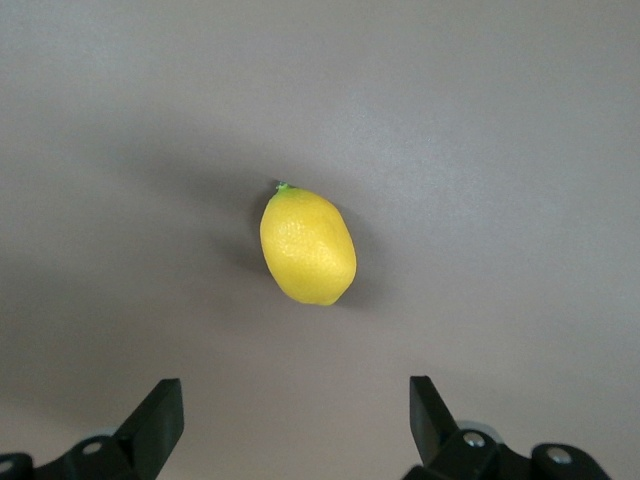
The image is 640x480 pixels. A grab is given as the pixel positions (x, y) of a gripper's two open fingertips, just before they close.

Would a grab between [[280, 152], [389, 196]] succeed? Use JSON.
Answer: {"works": false, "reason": "misses"}

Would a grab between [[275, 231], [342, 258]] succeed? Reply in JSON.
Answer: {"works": false, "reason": "too_narrow"}

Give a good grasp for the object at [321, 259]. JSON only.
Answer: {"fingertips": [[251, 225], [366, 264]]}

